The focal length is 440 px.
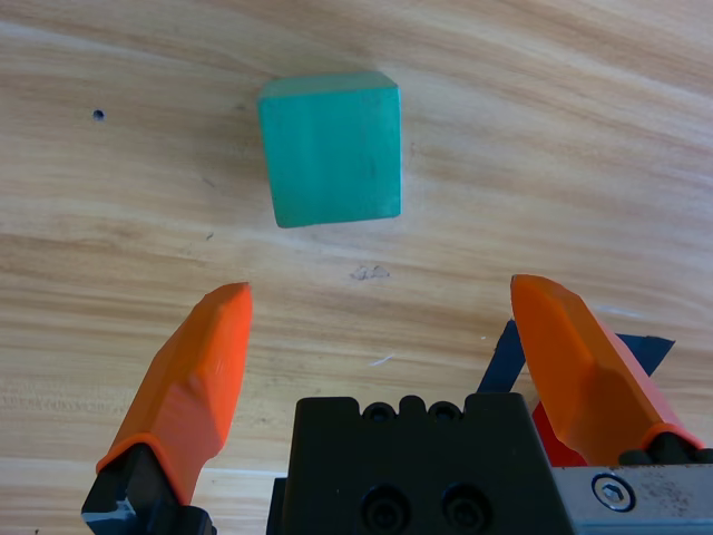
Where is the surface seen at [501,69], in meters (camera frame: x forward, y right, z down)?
(0.161, 0.054, -0.074)

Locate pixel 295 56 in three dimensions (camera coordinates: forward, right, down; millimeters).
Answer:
(152, -21, -75)

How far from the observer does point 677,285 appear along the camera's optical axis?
221 mm

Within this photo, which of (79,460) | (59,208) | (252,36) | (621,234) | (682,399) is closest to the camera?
(252,36)

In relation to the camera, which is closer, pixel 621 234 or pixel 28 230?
pixel 28 230

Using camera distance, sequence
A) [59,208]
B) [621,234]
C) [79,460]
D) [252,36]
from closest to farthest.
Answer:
[252,36], [59,208], [621,234], [79,460]

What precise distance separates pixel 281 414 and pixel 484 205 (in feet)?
0.499

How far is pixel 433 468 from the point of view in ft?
0.219

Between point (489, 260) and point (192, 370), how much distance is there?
147mm

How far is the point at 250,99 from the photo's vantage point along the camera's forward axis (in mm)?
158

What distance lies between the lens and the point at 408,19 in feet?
0.491

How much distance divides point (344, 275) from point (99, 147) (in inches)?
4.28

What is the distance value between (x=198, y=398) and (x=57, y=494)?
0.236 metres

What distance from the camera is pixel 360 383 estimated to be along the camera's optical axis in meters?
0.233

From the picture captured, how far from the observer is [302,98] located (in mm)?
122

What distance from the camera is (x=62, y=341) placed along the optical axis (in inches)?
7.94

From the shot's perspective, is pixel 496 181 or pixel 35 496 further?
pixel 35 496

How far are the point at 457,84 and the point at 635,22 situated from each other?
0.220ft

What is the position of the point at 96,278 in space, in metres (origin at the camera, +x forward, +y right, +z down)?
(0.187, -0.111, 0.003)

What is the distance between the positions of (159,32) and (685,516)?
0.181 metres

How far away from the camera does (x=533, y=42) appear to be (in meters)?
0.157

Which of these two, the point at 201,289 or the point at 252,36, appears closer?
the point at 252,36

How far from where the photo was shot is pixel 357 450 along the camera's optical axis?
7.0 centimetres
